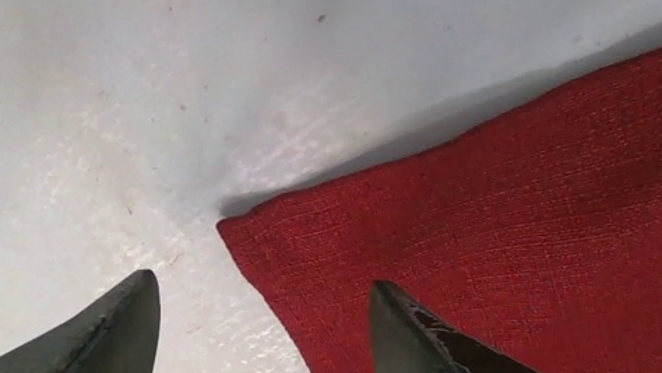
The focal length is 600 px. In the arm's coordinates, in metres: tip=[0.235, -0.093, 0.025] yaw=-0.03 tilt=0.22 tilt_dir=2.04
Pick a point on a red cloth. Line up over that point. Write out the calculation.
Red cloth: at (616, 232)
Going straight down, the gripper lands at: (264, 253)
Offset right in the picture ~ 0.085 m
Offset up in the picture ~ 0.018 m
Picture right, in the arm's axes = (cos(yaw), sin(yaw)) = (cos(-0.03), sin(-0.03)) = (1.000, -0.030)
Picture up, in the arm's axes = (-sin(yaw), cos(yaw)) = (0.030, 1.000)
Move = offset right * picture right + offset up * picture up = 0.085 * (1.000, -0.030) + 0.018 * (0.030, 1.000) = (0.086, 0.015) m
Target = tip + move = (0.235, -0.093) + (0.086, 0.015) = (0.321, -0.078) m
Distance to move = sqrt(0.086**2 + 0.015**2) = 0.087 m
Lined up already (within 0.02 m)? 0.087 >= 0.02, so no
